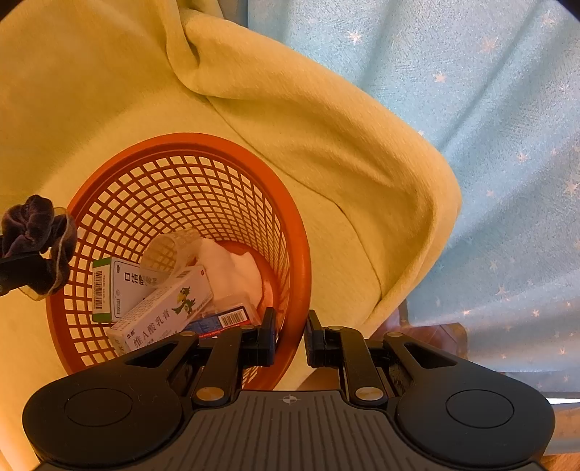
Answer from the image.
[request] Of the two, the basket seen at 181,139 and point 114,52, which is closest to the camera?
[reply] the basket seen at 181,139
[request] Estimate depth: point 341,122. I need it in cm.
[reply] 27.5 cm
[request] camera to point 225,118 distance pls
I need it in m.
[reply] 0.426 m
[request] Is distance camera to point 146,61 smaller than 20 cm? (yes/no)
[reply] no
